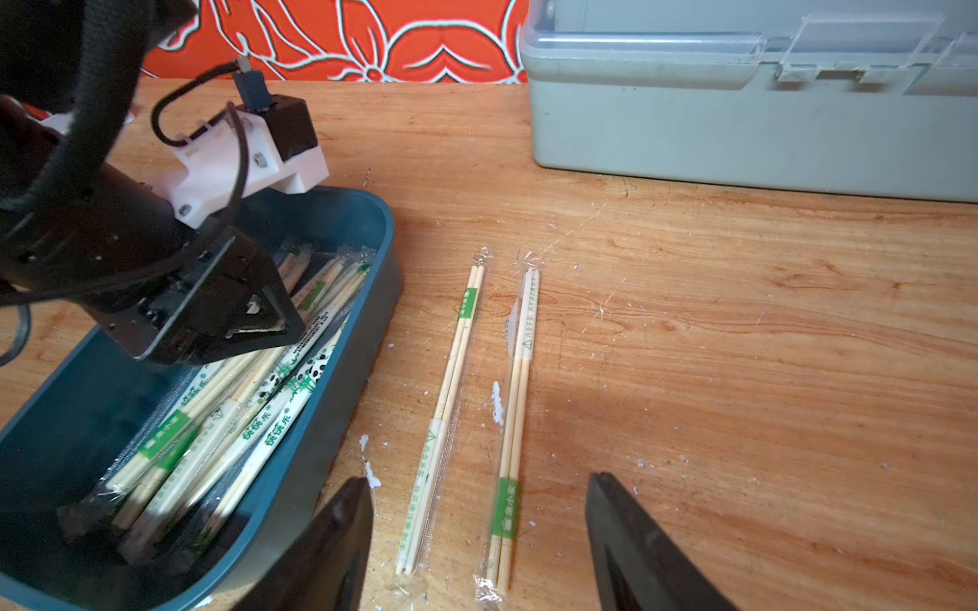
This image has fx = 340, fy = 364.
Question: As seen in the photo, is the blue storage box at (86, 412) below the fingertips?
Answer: no

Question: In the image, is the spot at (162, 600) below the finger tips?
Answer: yes

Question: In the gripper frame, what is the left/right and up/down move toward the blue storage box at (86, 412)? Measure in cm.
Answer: 24.3 centimeters left, then 6.5 centimeters down

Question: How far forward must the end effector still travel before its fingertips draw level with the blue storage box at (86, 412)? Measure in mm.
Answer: 94 millimeters

